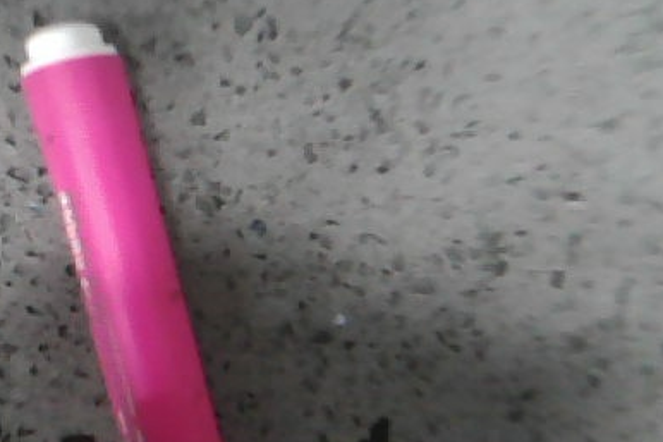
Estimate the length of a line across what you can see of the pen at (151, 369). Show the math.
Actual span ≈ 1.5 cm
Edge pixels: (106, 381), (199, 357)
Apparent span = √((199 − 106)² + (381 − 357)²) = 96 px
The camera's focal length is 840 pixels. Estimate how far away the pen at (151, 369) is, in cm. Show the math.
Depth = focal length × actual span ÷ apparent span = 840 × 1.5 ÷ 96 = 13.1 cm
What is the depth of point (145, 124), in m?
0.143
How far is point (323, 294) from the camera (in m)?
0.149
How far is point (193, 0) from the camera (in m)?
0.143
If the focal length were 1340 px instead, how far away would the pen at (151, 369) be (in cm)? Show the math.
Depth = focal length × actual span ÷ apparent span = 1340 × 1.5 ÷ 96 = 20.9 cm
